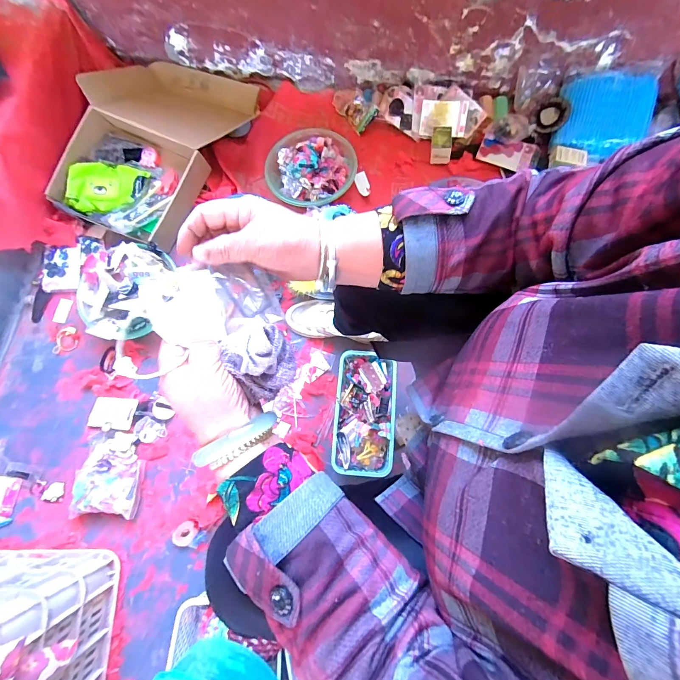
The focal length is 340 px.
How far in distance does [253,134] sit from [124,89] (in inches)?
15.29

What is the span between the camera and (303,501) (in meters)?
0.258

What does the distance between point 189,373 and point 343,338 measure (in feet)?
1.900

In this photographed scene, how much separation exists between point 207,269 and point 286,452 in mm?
173

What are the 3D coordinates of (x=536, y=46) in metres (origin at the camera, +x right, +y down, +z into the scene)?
(0.499, -0.747, 0.853)

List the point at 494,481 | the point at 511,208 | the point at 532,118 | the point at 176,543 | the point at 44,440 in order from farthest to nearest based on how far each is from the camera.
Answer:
the point at 532,118
the point at 44,440
the point at 176,543
the point at 511,208
the point at 494,481

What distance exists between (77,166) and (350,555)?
112.8cm

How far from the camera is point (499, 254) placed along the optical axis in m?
0.302

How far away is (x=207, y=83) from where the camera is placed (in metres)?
1.044

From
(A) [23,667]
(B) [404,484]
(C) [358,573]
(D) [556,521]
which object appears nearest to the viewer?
(D) [556,521]

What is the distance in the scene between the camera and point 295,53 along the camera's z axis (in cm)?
96.4

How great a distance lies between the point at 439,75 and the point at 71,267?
1.142 meters

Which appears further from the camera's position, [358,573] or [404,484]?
[404,484]

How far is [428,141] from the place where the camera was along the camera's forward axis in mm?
963

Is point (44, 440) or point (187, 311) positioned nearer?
point (187, 311)

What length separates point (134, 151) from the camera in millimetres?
905

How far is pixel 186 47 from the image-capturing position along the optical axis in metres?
0.994

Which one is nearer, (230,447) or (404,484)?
(230,447)

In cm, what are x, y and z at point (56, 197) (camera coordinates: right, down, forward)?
(-75.6, -37.9, 89.4)

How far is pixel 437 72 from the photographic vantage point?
95.0 centimetres

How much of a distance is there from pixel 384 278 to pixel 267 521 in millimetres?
221

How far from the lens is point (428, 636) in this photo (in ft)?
0.732

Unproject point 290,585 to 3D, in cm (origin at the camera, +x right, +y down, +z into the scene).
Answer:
(-3.5, 17.1, 23.4)
